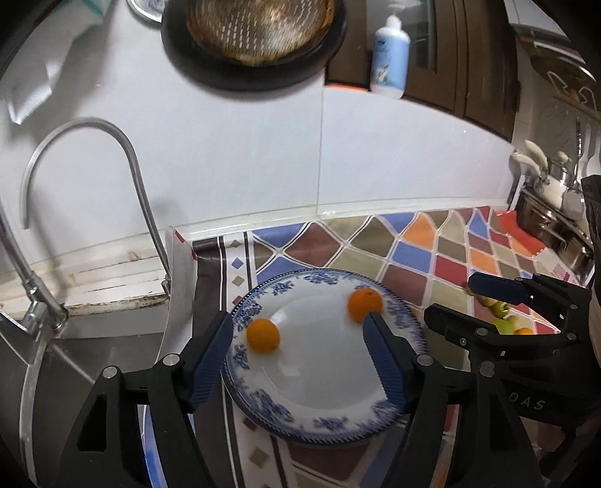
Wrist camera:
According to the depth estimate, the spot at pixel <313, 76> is 23.3 cm from the camera.
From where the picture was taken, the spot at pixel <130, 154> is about 15.2 cm away.
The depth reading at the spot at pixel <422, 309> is 26.5 cm.
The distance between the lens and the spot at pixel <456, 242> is 39.4 cm.
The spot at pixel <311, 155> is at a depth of 30.4 cm.
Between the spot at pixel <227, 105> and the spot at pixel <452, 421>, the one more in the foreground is the spot at pixel <452, 421>.
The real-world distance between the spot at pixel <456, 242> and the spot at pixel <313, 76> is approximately 40.2 cm.
